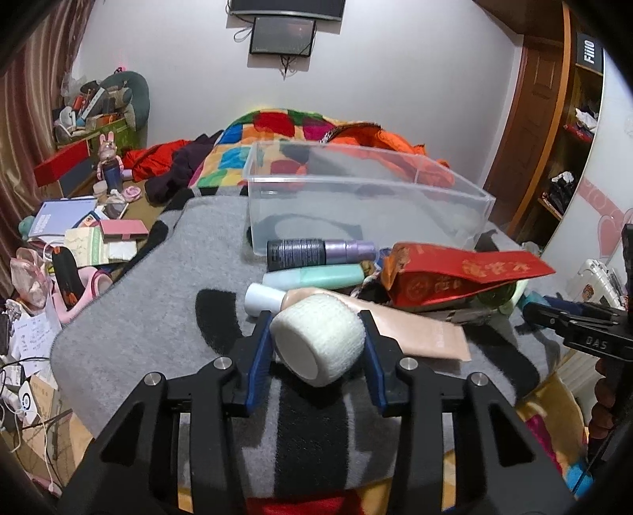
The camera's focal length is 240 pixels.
[request] How much more remote from the camera is the surface at (135, 144) than the surface at (439, 317) in mm?
[reply] 1121 mm
[request] Tell me which of the surface at (389, 197) and the surface at (349, 432) sits nearer to the lens.
[reply] the surface at (349, 432)
[request] Straight-line distance, the surface at (291, 72) to the surface at (389, 197) in mm?
[reply] 1664 mm
[request] Depth reading at the surface at (291, 72) in mm?
[reply] 1316 mm
[request] Could you estimate how far the surface at (273, 152) is from the camera in mm?
[reply] 299 mm
[request] What's the camera's distance to the surface at (124, 290) in mm?
[reply] 151 mm
[request] Measure how far the surface at (135, 144) and the surface at (439, 317) are from each other. [mm]
[reply] 1998 mm
